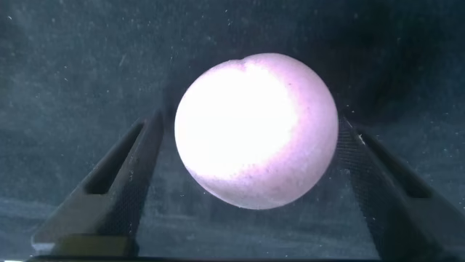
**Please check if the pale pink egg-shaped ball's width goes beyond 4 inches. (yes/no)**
no

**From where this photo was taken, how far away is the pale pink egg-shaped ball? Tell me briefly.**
The pale pink egg-shaped ball is at a depth of 3.1 inches.

